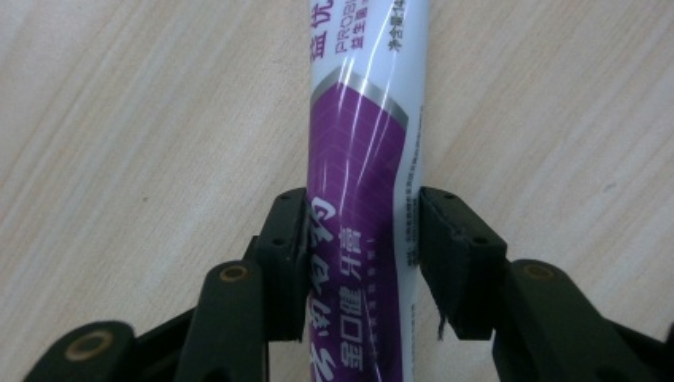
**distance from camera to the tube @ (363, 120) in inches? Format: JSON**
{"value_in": 3.0}

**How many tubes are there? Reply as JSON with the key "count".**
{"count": 1}

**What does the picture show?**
A black gripper is holding a purple and white tube with Chinese writing on it, over a light wood-grain surface.

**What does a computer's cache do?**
It keeps often-used data close at hand so that it can be reached faster.

